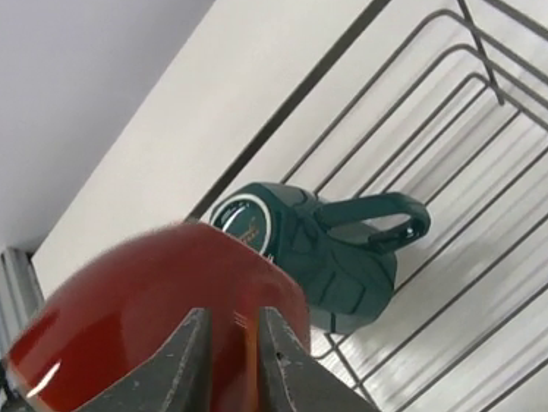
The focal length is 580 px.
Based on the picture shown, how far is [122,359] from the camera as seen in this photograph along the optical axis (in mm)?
170

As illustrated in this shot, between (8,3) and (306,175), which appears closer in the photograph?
(306,175)

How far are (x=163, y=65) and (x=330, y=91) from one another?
0.308 m

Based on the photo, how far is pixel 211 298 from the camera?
0.607ft

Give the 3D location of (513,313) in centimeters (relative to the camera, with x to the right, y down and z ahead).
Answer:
(14.0, 6.3, 33.9)

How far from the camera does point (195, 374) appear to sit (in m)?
0.096

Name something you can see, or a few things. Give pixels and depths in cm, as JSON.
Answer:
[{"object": "teal mug", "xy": [328, 251], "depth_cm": 32.6}]

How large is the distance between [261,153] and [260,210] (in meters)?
0.207

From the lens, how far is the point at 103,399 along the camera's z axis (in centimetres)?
8.5

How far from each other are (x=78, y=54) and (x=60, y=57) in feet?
0.066

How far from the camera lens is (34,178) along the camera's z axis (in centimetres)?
73.5

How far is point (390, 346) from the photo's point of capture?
380 mm

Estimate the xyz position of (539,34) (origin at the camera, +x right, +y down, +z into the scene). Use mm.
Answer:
(129, -83, 290)

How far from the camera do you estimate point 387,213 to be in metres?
0.330

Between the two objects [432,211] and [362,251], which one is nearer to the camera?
[362,251]

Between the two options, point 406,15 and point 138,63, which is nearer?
point 406,15

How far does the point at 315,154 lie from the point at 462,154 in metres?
0.124

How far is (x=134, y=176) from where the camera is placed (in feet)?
2.076
